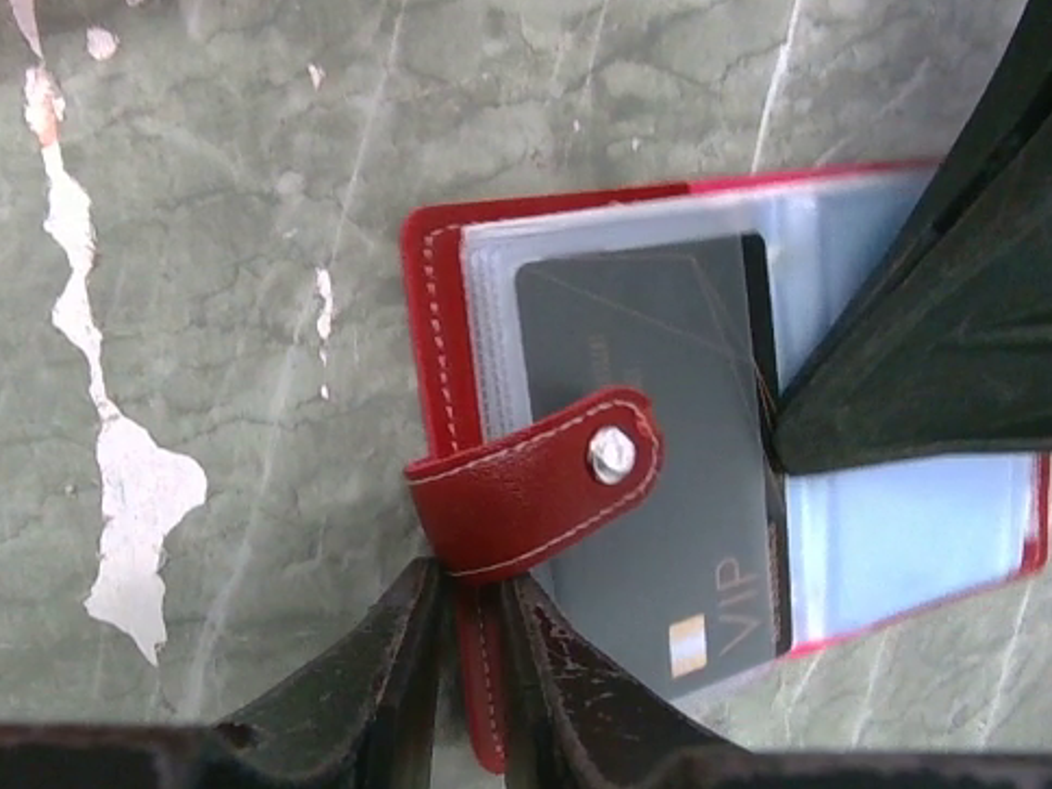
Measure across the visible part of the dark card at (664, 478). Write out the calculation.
Real span ≈ 8.5 cm
Endpoints: (637, 250), (690, 693)
Span in pixels = √((690 - 637)² + (693 - 250)²) = 446 px
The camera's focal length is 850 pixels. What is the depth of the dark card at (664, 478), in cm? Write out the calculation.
Distance = focal length × real span / span in pixels = 850 × 8.5 / 446 = 16.2 cm
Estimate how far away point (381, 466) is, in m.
0.147
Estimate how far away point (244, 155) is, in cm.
13.0
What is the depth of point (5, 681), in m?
0.127
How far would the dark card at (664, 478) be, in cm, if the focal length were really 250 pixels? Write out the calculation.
Distance = focal length × real span / span in pixels = 250 × 8.5 / 446 = 4.8 cm
